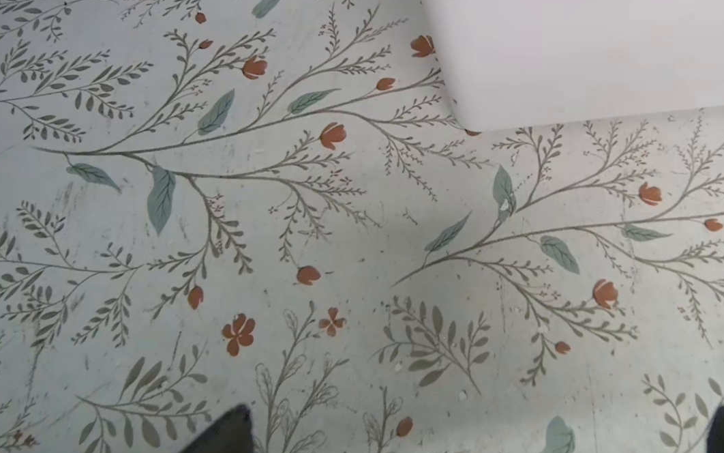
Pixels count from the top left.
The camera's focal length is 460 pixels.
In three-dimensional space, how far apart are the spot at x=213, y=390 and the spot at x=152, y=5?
24.9 centimeters.
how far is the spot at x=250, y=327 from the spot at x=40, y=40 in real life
25.9 centimeters.
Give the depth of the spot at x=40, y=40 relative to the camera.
36.4 centimeters.
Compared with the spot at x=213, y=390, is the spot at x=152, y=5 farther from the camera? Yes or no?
Yes.
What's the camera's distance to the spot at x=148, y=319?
26.5 centimeters.
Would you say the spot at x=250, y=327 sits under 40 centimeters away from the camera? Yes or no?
Yes.
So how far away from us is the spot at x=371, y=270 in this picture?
23.5 centimeters.
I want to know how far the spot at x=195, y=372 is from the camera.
24.7 centimeters.
